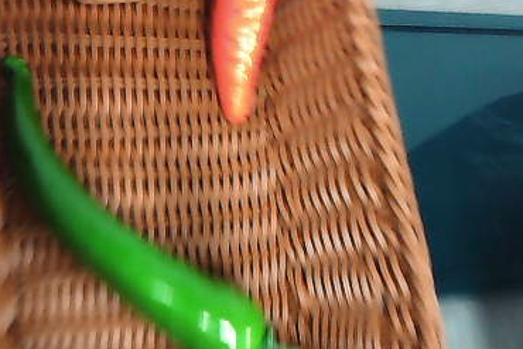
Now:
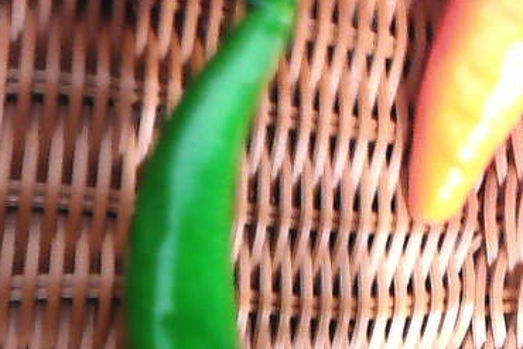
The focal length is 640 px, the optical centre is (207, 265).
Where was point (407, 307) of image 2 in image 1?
[245, 168]
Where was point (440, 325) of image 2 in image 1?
[265, 175]
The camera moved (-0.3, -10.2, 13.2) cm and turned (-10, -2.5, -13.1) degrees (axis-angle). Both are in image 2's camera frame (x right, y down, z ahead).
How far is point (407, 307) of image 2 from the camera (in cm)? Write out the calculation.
Match in image 1: (245, 168)
Lens distortion: small
Without the rotation = (245, 168) rotated by (10, 2.5, 13.1) degrees = (310, 65)
Shift in y = 65 - 307 = -242 px
Pixels from centre = 65 - 265 = -200 px
Depth = (focal length * move down - pixels from centre * move ahead) / shift = (640 * (-10.2) - (-200) * 13.2) / (-242) = (-6528 - (-2640)) / (-242) = -3888 / (-242) = 16.1 cm
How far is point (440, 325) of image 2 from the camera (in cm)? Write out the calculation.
Match in image 1: (265, 175)
Lens distortion: small
Without the rotation = (265, 175) rotated by (10, 2.5, 13.1) degrees = (329, 77)
Shift in y = 77 - 325 = -248 px
Pixels from centre = 77 - 265 = -188 px
Depth = (focal length * move down - pixels from centre * move ahead) / shift = (640 * (-10.2) - (-188) * 13.2) / (-248) = (-6528 - (-2481.6)) / (-248) = -4046.4 / (-248) = 16.3 cm
